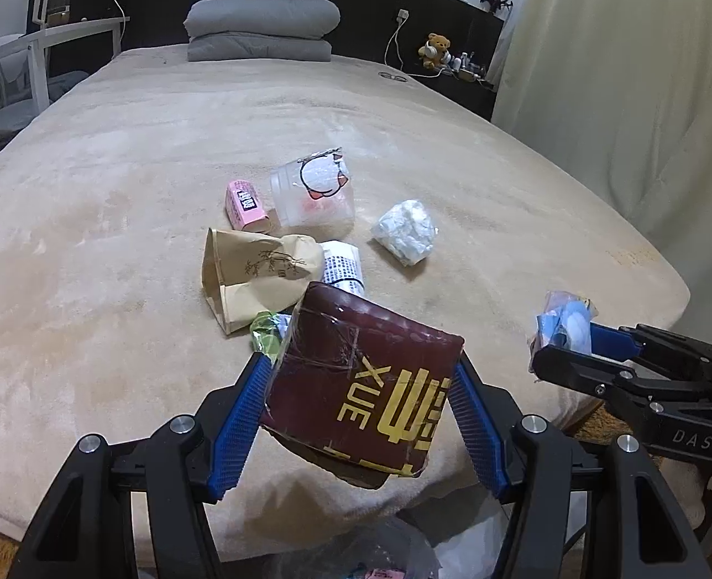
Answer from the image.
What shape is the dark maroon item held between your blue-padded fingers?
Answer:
Box-like, with flat sides
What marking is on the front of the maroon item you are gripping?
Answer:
Yellow lettering and a logo
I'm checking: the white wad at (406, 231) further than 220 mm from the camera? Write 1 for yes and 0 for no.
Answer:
1
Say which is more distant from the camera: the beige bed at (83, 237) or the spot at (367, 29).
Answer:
The spot at (367, 29) is the more distant one.
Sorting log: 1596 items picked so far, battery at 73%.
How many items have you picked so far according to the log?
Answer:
I have picked 1596 items so far.
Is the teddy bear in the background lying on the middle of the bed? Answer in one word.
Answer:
No
